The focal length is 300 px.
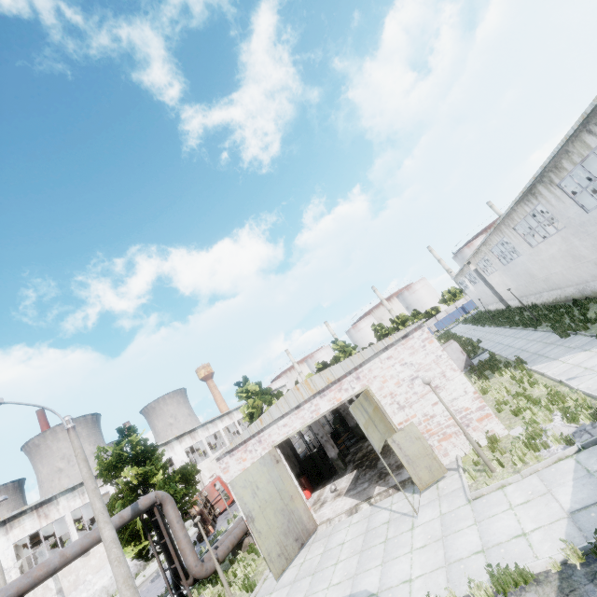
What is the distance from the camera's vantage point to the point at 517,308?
3431 cm

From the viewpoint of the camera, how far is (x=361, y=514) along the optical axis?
12.3m

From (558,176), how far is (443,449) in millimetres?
14733

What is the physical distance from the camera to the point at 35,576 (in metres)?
9.65

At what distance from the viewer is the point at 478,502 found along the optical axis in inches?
340

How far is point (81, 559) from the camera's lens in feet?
83.0

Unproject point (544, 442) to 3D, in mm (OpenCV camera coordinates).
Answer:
(7379, 4326, 8961)

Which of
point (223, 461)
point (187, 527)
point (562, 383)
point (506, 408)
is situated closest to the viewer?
point (562, 383)

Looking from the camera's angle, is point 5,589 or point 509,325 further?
point 509,325

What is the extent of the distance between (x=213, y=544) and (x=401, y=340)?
69.8 feet

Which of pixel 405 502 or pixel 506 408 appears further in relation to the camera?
pixel 506 408

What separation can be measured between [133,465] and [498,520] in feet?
58.4

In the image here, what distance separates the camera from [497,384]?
50.2 feet

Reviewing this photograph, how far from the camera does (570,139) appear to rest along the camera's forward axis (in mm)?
13102

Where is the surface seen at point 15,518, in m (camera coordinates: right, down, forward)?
(-22.54, 17.49, 23.77)

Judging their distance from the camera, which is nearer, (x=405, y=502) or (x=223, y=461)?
(x=405, y=502)

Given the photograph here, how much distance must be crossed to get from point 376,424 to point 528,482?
4.70 meters

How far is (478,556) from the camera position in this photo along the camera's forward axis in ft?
22.8

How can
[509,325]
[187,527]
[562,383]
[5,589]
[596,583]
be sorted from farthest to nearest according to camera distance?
[187,527] → [509,325] → [562,383] → [5,589] → [596,583]

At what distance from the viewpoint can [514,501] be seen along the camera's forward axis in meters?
7.84

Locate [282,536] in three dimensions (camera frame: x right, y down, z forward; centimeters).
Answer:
(-67, 985, 1234)

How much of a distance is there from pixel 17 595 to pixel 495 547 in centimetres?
1378

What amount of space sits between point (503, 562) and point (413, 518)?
3.82 metres
